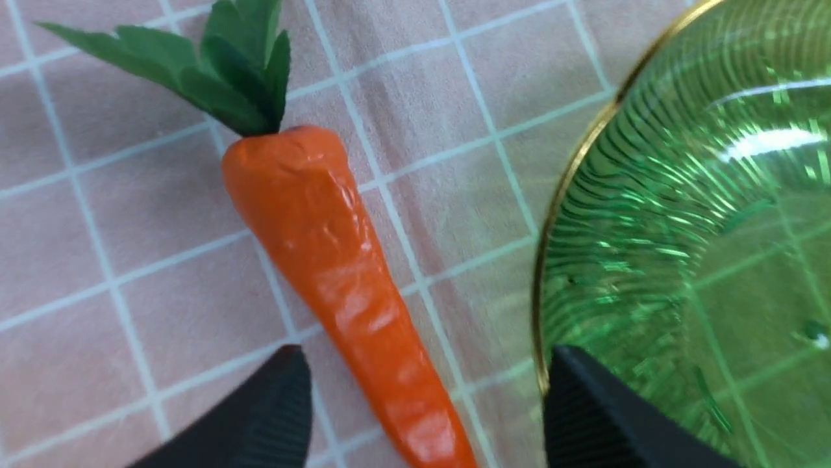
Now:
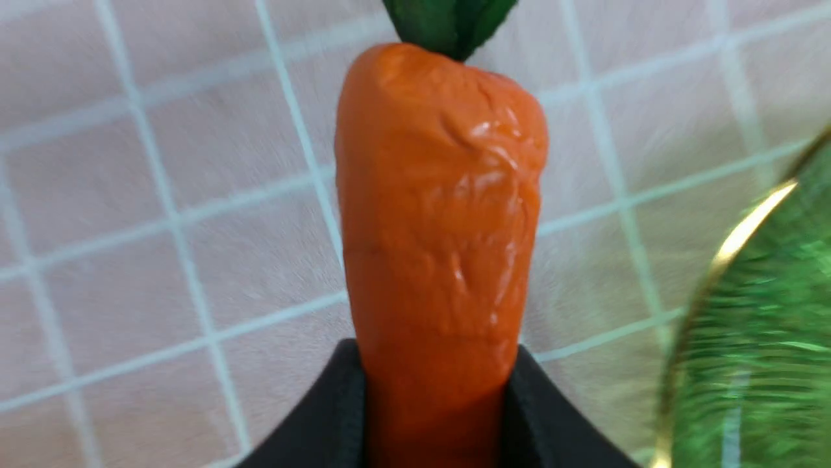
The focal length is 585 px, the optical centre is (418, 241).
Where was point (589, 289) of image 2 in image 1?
[472, 213]
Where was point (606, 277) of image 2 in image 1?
[485, 201]
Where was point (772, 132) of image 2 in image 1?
[616, 69]
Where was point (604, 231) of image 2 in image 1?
[480, 162]
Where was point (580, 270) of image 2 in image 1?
[463, 197]
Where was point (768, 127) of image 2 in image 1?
[612, 65]
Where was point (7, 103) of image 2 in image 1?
out of view
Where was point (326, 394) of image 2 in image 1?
on the gripper
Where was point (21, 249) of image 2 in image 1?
out of view
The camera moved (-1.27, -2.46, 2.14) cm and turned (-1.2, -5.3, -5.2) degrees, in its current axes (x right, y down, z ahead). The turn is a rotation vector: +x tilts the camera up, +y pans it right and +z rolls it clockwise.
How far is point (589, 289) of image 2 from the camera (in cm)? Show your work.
Match in image 1: (472, 213)
Lens distortion: small
Without the rotation = (472, 213) rotated by (1.2, 5.3, 5.2) degrees = (530, 208)
Parallax in y = 208 − 289 = -81 px
Pixels from centre = 208 − 241 = -33 px
Depth = (focal length × move down − pixels from centre × move ahead) / parallax = (585 × (-2.46) − (-33) × 2.14) / (-81) = (-1439.1 − (-70.62)) / (-81) = -1368.48 / (-81) = 16.9 cm
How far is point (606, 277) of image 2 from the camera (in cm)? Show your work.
Match in image 1: (485, 201)
Lens distortion: small
Without the rotation = (485, 201) rotated by (1.2, 5.3, 5.2) degrees = (545, 197)
Parallax in y = 197 − 277 = -80 px
Pixels from centre = 197 − 241 = -44 px
Depth = (focal length × move down − pixels from centre × move ahead) / parallax = (585 × (-2.46) − (-44) × 2.14) / (-80) = (-1439.1 − (-94.16)) / (-80) = -1344.94 / (-80) = 16.8 cm
